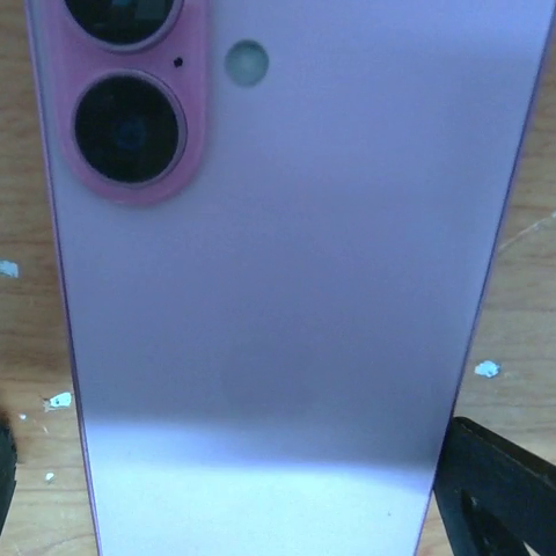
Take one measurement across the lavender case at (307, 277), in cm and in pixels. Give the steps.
Physical size ≈ 7.0 cm
Endpoints: (61, 277), (485, 277)
Size in pixels = 485 - 61 = 424 px
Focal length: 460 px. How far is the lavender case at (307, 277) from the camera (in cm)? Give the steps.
Depth = focal length · physical size / size in pixels = 460 · 7.0 / 424 = 7.6 cm
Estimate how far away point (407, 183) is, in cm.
6.8
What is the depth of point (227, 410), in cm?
8.5
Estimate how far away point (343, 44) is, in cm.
6.0
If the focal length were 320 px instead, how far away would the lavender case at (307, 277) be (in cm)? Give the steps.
Depth = focal length · physical size / size in pixels = 320 · 7.0 / 424 = 5.3 cm
